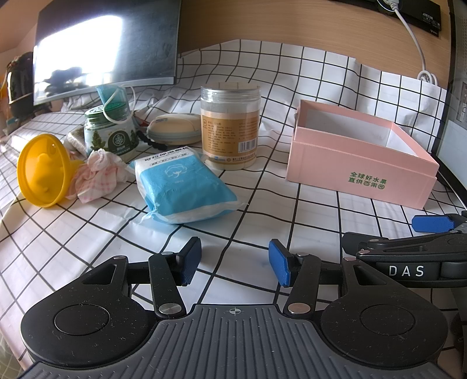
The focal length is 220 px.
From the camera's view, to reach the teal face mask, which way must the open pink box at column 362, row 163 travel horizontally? left
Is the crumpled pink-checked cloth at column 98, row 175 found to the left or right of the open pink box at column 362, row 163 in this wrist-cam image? left
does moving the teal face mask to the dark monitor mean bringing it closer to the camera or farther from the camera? farther
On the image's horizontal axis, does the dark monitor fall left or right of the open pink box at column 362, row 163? left
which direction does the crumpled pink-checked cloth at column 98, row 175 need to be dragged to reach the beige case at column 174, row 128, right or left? right
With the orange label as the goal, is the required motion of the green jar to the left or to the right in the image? right
